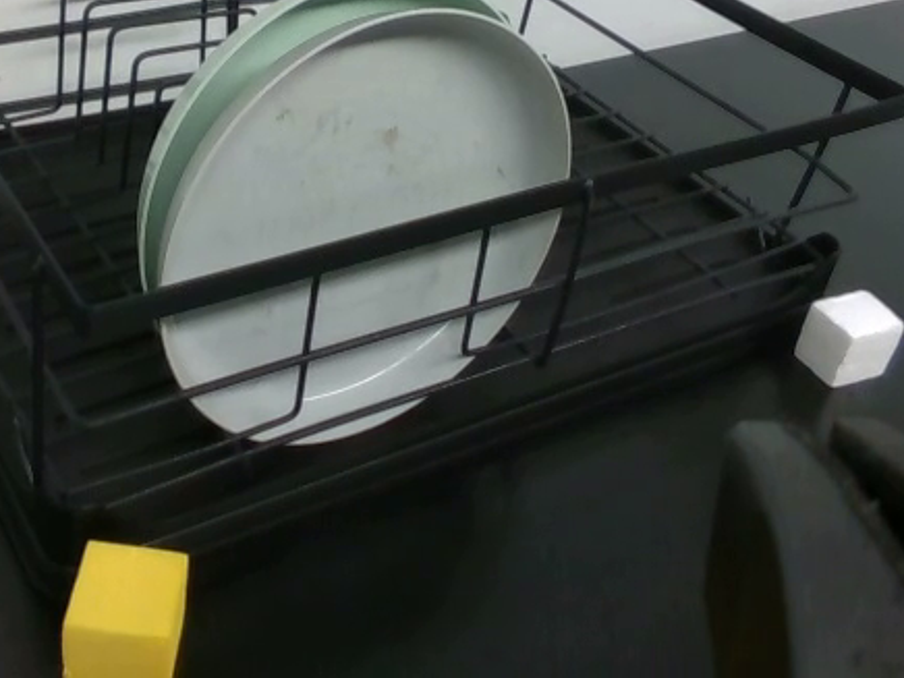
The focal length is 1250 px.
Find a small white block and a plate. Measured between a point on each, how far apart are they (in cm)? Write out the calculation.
Small white block: pixel (849, 336), depth: about 59.2 cm
Plate: pixel (403, 117), depth: about 49.5 cm
Offset in the image plane: about 23.6 cm
Depth offset = 59.2 - 49.5 = 9.7 cm
Distance = sqrt(offset in the image plane^2 + depth offset^2) = sqrt(23.6^2 + 9.7^2) = 25.5 cm
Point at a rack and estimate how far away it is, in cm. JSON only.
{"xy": [15, 92], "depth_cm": 69.6}
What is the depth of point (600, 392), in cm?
58.0
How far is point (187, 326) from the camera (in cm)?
47.0
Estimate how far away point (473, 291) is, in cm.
52.8
